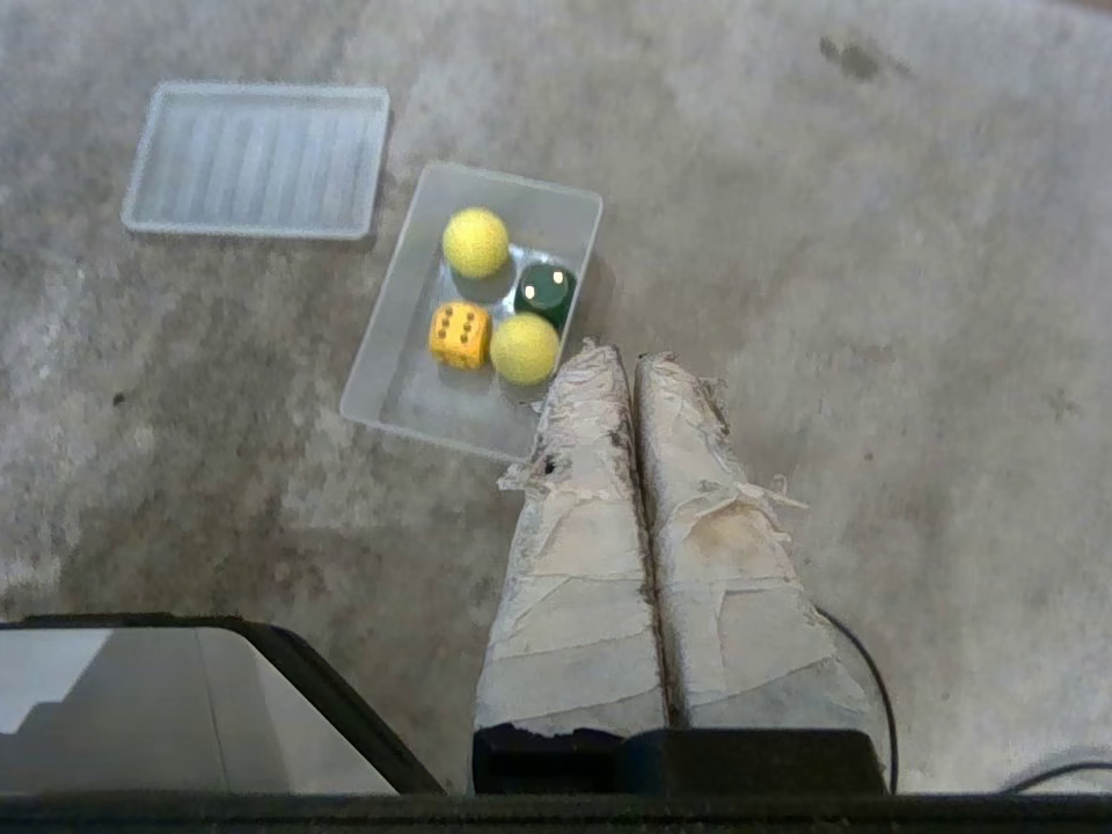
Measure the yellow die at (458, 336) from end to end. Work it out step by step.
True size ≈ 6.0 cm
Edge pixels: (453, 365), (465, 302)
Apparent size = √((465 − 453)² + (365 − 302)²) = 64 px
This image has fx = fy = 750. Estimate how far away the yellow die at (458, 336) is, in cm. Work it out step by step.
Depth = focal length × true size / apparent size = 750 × 6.0 / 64 = 70.3 cm
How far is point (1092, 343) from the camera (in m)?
0.722
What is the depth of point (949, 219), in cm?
76.4
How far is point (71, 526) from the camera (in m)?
0.722
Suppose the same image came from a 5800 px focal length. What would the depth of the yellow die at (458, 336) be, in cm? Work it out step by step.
Depth = focal length × true size / apparent size = 5800 × 6.0 / 64 = 543.8 cm
